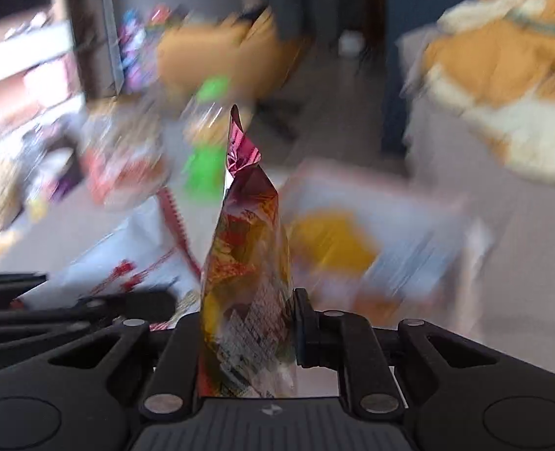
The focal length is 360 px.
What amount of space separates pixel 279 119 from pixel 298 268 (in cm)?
186.8

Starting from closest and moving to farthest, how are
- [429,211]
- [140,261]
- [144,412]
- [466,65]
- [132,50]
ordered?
[144,412] < [140,261] < [429,211] < [466,65] < [132,50]

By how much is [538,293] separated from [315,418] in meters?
0.541

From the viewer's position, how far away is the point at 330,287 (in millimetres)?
301

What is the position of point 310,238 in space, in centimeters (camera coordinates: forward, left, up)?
(36.3, -3.3, -1.3)

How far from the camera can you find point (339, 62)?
329.2 centimetres

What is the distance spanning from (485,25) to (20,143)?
1.283 m

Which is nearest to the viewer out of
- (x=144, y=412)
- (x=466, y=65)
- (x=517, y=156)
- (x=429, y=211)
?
(x=144, y=412)

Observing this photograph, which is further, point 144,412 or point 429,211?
point 429,211

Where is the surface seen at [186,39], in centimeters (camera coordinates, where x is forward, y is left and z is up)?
(151.2, 42.4, 86.4)

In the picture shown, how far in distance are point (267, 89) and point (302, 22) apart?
0.458 m

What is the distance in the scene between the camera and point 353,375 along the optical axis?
6.7cm

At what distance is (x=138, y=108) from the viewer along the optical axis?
1.491 feet

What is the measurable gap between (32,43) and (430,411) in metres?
2.478

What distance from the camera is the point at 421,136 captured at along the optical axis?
1.032m

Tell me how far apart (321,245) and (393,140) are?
1.490 metres

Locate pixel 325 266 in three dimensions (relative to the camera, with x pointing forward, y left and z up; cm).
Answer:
(33.0, -4.4, -3.8)

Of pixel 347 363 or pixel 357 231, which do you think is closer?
pixel 347 363

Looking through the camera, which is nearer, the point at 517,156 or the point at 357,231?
the point at 357,231

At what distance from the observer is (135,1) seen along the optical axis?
103.44 inches

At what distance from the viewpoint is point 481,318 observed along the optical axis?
0.424 meters

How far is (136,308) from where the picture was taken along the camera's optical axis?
0.165 metres

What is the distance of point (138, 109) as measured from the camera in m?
0.454
